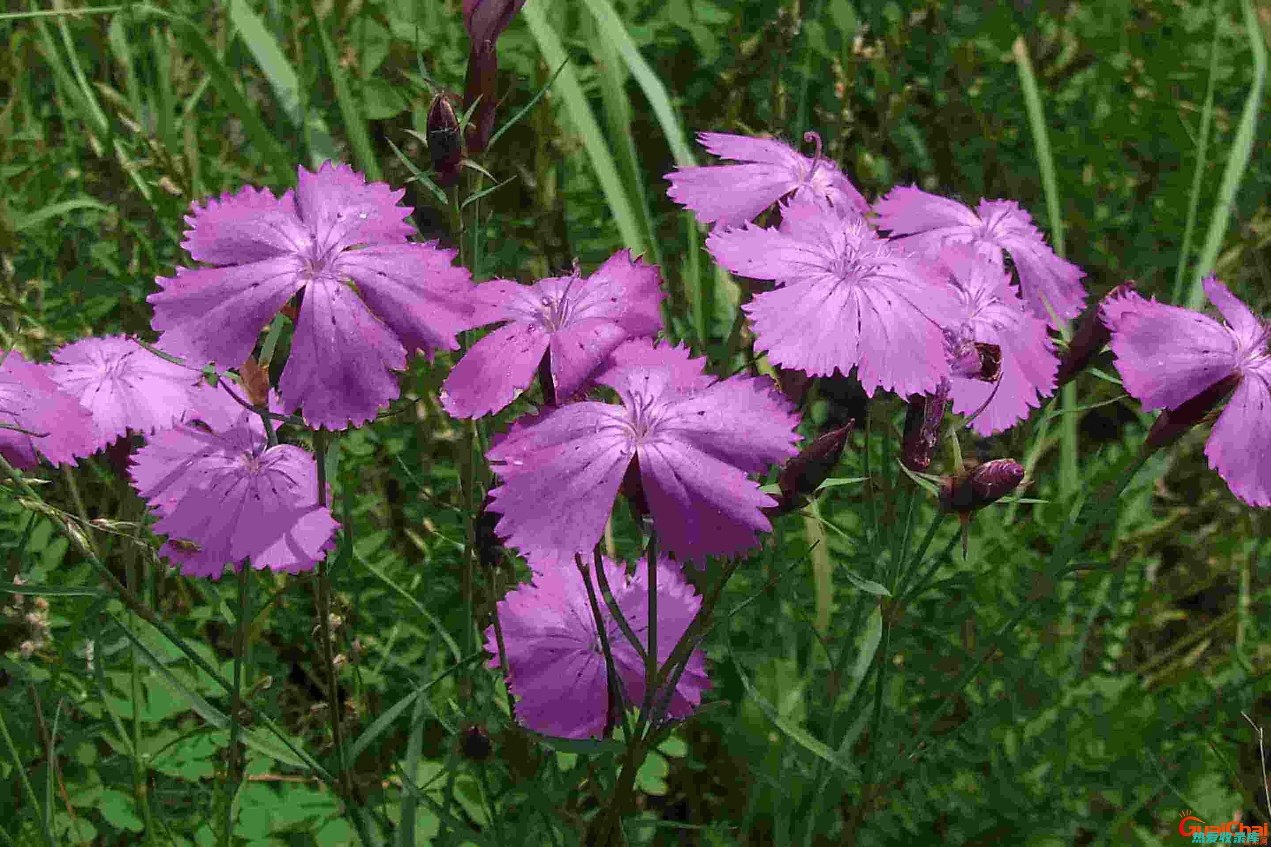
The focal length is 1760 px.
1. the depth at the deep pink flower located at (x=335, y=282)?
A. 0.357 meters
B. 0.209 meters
B
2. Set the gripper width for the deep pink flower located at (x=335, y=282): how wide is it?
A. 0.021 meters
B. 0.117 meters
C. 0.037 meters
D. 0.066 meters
C
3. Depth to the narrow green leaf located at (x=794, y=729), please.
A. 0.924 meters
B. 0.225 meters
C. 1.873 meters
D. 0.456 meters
B
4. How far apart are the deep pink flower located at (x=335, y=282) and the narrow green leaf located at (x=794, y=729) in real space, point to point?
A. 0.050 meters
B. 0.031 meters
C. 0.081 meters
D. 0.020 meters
C
